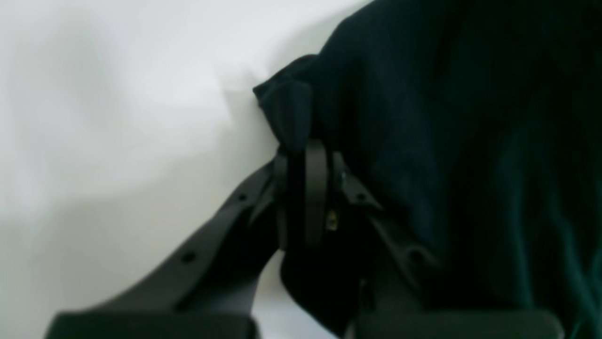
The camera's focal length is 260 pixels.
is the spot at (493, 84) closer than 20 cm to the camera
yes
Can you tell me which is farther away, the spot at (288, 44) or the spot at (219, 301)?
the spot at (288, 44)
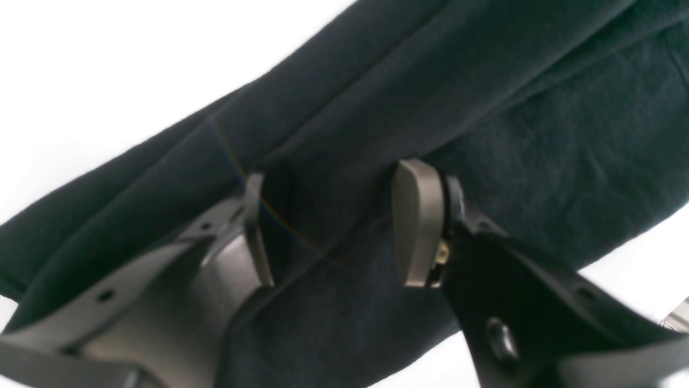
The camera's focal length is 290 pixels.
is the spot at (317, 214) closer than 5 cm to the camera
no
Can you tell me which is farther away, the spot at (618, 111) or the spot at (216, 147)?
the spot at (618, 111)
